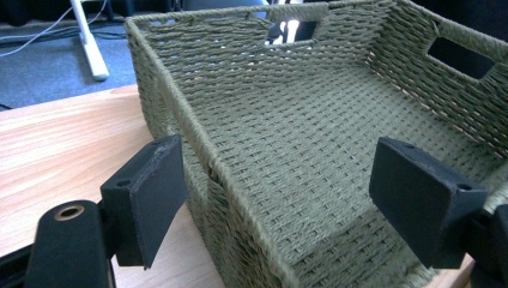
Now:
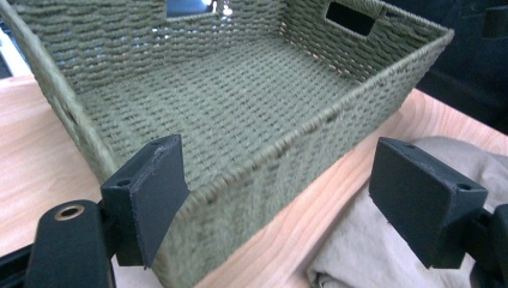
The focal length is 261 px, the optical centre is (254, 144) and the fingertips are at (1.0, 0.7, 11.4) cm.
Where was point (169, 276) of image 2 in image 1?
out of view
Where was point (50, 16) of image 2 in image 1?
[167, 41]
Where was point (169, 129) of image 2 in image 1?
[258, 161]
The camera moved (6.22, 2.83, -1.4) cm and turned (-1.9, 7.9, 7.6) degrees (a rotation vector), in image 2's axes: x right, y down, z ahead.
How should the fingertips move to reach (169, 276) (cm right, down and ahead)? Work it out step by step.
Same point in image 1: out of view, so can't triangulate
Depth by eye ~ 14.4 cm
Right of the camera = (x - centre x) * depth / focal length = (169 - 254) * 14.4 / 261 = -4.7 cm
Down from the camera = (y - centre y) * depth / focal length = (276 - 144) * 14.4 / 261 = 7.3 cm
Offset = (right, down, depth) - fingertips = (-4.7, 7.3, 14.4) - (1.0, 0.7, 11.4) = (-5.7, 6.6, 3.0) cm
Would the fingertips close on that exact spot? no
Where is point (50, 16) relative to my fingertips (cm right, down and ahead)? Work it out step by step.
Same point in image 1: (167, 41)
Lens distortion: small
Corrected for the turn = (167, 41) rotated by (1.9, -7.9, -7.6) degrees = (108, 40)
Disparity in x = 108 - 50 = 58 px
Pixels from centre = 108 - 254 = -146 px
Depth = (focal length * move right - pixels from centre * move ahead) / disparity = (261 * 6.22 - (-146) * (-1.4)) / 58 = (1623.42 - 204.4) / 58 = 1419.02 / 58 = 24.5 cm
Right of the camera ~ -19.3 cm
Down from the camera ~ -12.1 cm
Offset = (right, down, depth) - fingertips = (-19.3, -12.1, 24.5) - (1.0, 0.7, 11.4) = (-20.3, -12.8, 13.1) cm
Would the fingertips close on that exact spot? no
